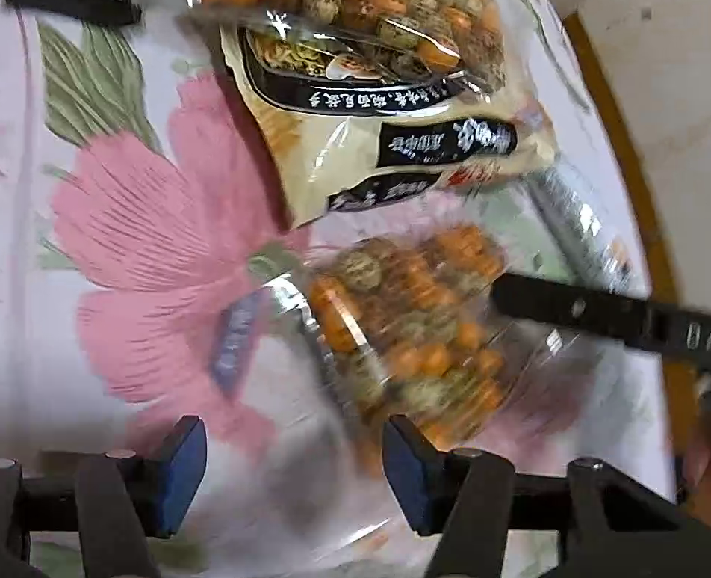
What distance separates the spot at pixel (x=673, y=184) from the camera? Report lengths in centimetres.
136.2cm

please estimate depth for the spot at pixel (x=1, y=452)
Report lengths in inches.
5.2in

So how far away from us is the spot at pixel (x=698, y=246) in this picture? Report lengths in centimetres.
130.6cm

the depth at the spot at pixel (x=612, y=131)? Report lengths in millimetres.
1513mm

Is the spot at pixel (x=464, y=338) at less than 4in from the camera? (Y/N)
N

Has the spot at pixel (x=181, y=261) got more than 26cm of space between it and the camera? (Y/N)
N

